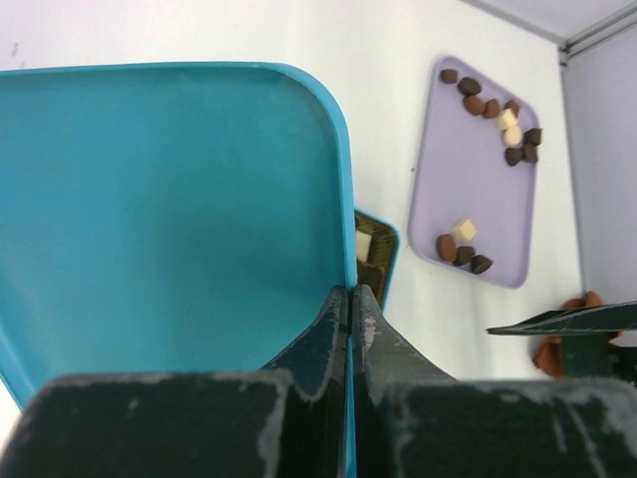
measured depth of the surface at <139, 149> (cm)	16.3
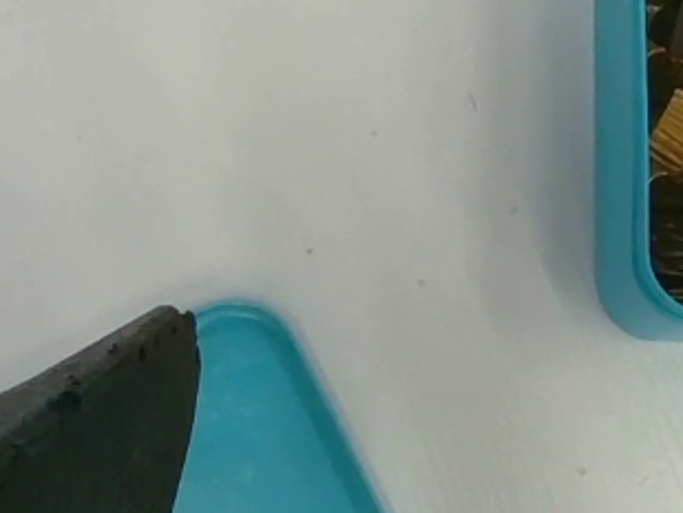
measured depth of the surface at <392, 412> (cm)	33.6
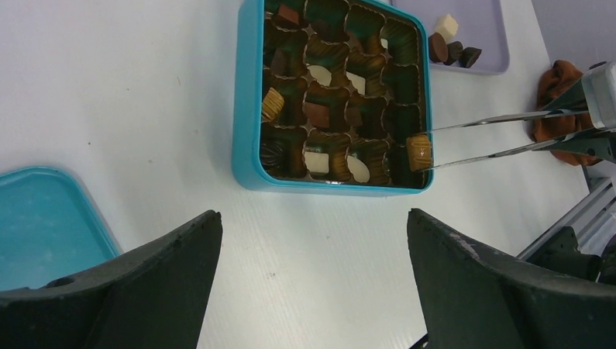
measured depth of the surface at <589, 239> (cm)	56.2
